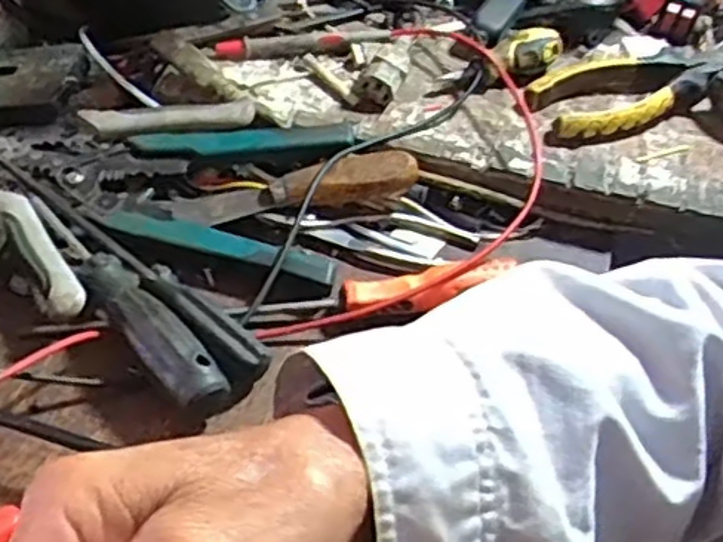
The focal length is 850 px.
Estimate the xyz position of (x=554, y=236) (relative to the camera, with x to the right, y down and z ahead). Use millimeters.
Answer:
(114, -20, 499)

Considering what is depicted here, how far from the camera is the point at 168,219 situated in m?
0.450

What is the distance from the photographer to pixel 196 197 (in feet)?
1.574

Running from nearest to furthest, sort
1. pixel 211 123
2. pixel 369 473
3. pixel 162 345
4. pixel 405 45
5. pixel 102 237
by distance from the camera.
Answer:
pixel 369 473 < pixel 162 345 < pixel 102 237 < pixel 211 123 < pixel 405 45

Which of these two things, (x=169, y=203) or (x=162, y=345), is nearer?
(x=162, y=345)

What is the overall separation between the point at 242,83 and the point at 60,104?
0.108 metres

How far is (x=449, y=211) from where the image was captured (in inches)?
19.45

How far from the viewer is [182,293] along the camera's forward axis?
401mm

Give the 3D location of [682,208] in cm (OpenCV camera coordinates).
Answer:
(18.2, -3.6, 48.1)

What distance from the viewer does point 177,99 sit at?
0.507 m

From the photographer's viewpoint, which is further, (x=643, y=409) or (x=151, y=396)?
(x=151, y=396)

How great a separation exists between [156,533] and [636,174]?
37.0 centimetres

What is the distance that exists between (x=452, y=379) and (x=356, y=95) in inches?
10.92

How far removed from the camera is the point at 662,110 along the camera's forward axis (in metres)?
0.526

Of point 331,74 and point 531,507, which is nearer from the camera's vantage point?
point 531,507

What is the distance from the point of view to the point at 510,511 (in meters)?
0.283

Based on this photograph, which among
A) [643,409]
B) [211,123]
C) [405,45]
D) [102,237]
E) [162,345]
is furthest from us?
[405,45]

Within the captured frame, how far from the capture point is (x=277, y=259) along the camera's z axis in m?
0.431

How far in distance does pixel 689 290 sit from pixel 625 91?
23.3cm

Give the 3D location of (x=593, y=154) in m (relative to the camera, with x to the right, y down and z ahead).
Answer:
(0.138, -0.069, 0.506)

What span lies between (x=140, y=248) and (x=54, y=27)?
0.225m

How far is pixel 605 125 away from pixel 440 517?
1.048 feet

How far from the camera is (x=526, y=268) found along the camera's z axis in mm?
356
